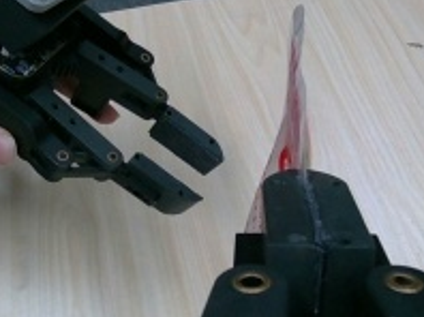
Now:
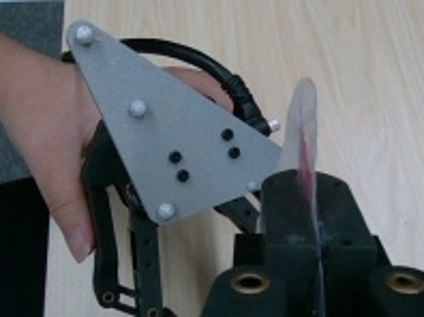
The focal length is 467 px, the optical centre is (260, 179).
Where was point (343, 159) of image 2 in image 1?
hidden
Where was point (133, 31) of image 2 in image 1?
hidden
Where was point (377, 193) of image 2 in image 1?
hidden
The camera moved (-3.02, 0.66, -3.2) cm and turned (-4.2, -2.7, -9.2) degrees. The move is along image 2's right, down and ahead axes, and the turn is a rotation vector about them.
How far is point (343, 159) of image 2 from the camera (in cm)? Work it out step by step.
Match in image 1: hidden, so can't triangulate
Depth ≈ 36.0 cm
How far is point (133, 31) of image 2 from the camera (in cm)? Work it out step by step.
Match in image 1: hidden, so can't triangulate
Depth ≈ 39.9 cm
